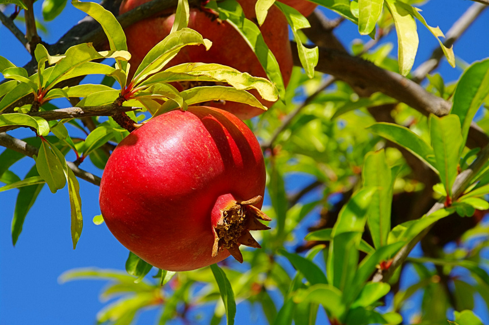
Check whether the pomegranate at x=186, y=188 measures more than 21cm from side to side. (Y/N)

N

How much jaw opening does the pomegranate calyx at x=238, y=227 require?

2.8cm

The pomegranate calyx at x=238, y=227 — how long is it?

4.1cm

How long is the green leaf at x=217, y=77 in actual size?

6.9cm

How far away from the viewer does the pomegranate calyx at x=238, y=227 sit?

38.2cm

